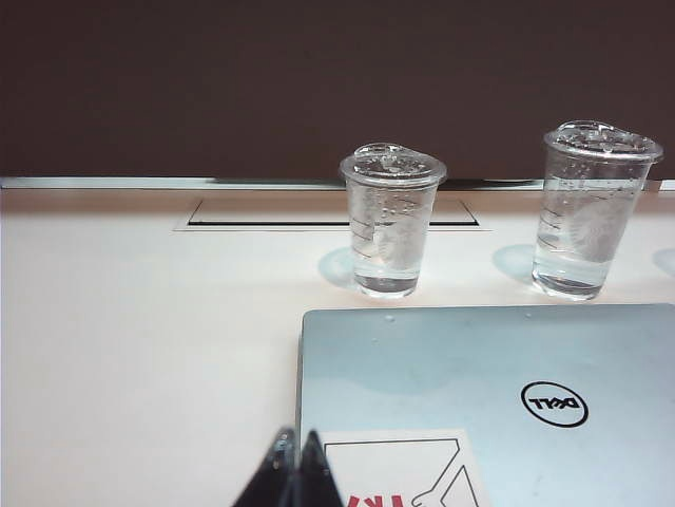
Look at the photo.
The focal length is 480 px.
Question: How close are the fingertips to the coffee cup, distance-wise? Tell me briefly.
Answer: roughly 33.6 cm

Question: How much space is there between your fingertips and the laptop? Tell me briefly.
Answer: My estimate: 26.9 cm.

